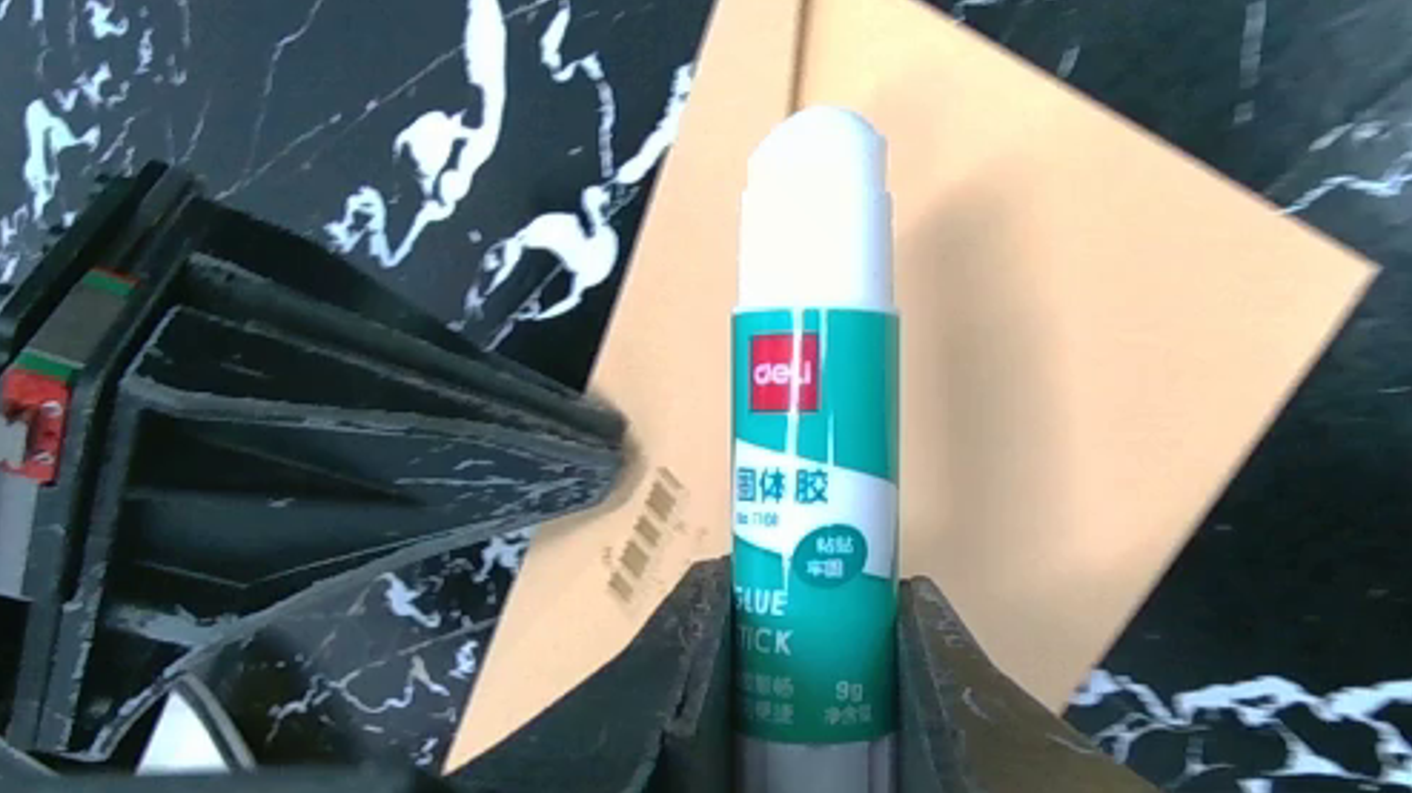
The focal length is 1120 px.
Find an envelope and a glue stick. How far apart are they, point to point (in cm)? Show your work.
Envelope: at (1115, 313), depth ≈ 15.7 cm
Glue stick: at (817, 299), depth ≈ 12.1 cm
Offset in the image plane ≈ 4.1 cm
Depth offset = 15.7 − 12.1 = 3.6 cm
Straight-line distance = √(offset in the image plane² + depth offset²) = √(4.1² + 3.6²) = 5.5 cm
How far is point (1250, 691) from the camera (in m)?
0.16
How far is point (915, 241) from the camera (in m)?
0.17
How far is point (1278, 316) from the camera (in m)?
0.14
